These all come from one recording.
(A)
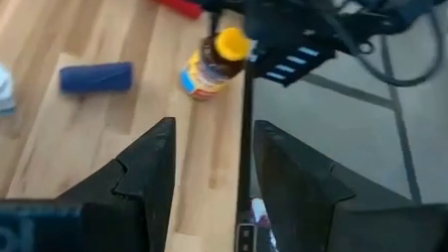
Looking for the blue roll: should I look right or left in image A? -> left
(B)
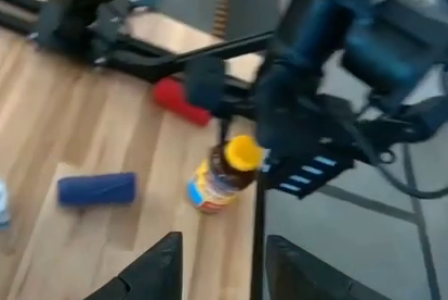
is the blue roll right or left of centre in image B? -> left
